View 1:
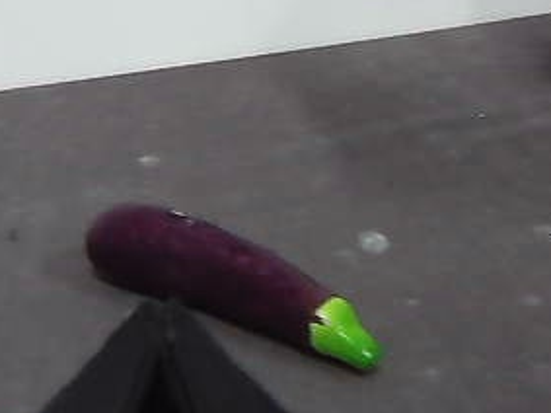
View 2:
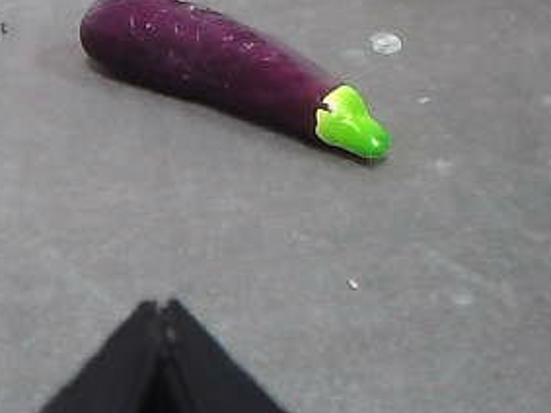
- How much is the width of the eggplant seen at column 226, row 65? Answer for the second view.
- My estimate is 39 mm.
